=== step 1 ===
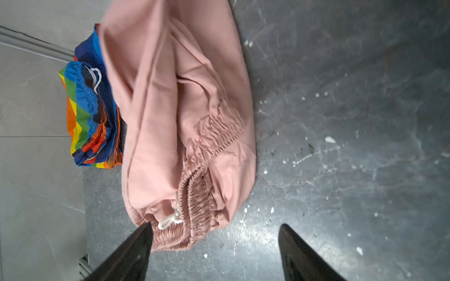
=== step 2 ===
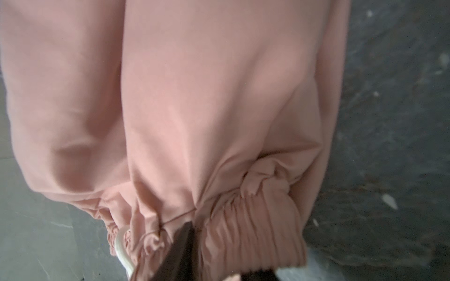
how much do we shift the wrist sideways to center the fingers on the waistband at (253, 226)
16 millimetres to the right or so.
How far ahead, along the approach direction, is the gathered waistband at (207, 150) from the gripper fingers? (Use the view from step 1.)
About 89 millimetres along the axis.
